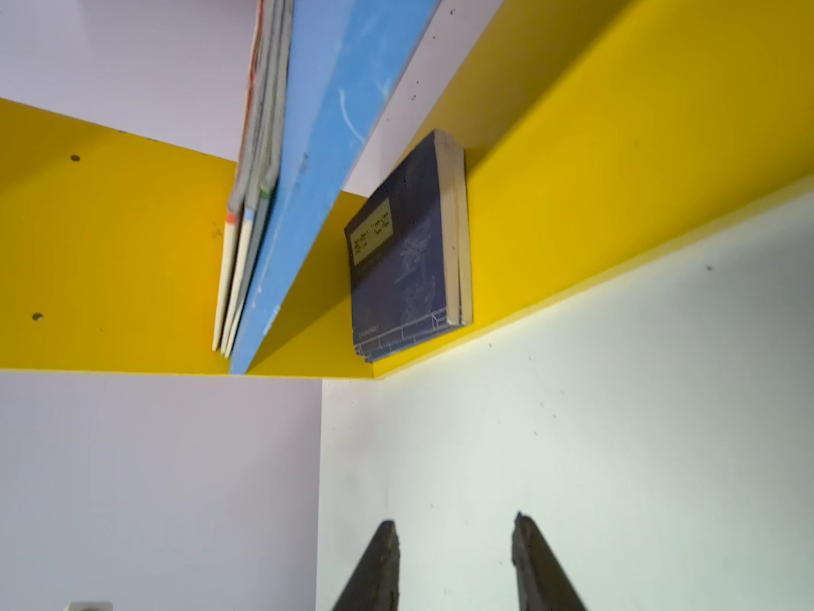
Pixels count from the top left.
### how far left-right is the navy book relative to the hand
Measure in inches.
left 1.4

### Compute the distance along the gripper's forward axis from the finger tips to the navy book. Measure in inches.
9.6

